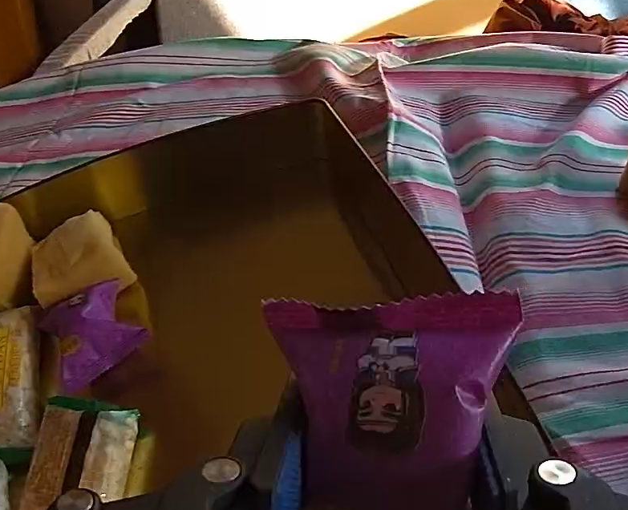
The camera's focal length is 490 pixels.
Q1. For the surface at (x=69, y=306) and the surface at (x=102, y=190), whose distance to the camera is larger?
A1. The surface at (x=102, y=190).

Q2. Is the surface at (x=417, y=495) or the surface at (x=277, y=394) the nearer one?
A2. The surface at (x=417, y=495).

Q3. Tell me the distance from the viewpoint to the surface at (x=551, y=278). (in centimeters)
A3. 26.0 cm.

Q4. how far is the surface at (x=551, y=278) from the surface at (x=417, y=495) in real life
(in centimeters)
A4. 21.5 cm.

Q5. The surface at (x=419, y=182) — depth (centimeters)?
A5. 31.2 cm.

Q6. Give an estimate of the distance between the surface at (x=69, y=306) and the surface at (x=277, y=394). (in centimeters)
A6. 12.2 cm.

Q7. How far off is the surface at (x=279, y=253) from whoever took this picture (centimeters)?
A7. 30.1 cm.

